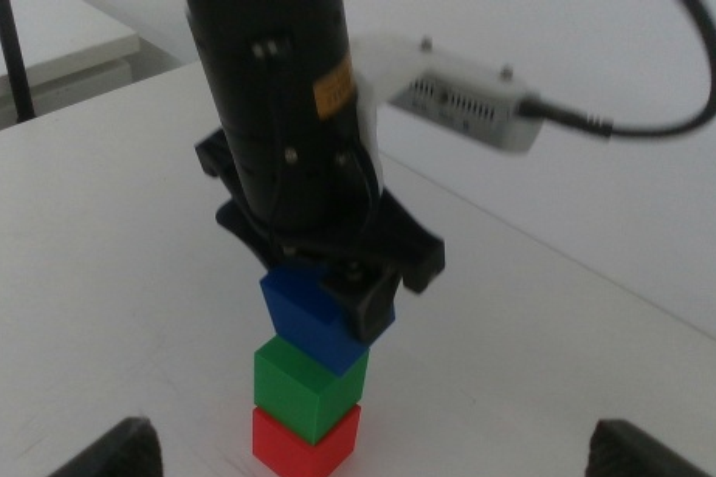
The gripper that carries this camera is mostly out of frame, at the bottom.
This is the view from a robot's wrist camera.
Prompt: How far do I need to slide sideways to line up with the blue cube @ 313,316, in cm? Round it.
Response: Left: 2 centimetres

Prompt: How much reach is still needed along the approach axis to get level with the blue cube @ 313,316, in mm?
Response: Roughly 225 millimetres

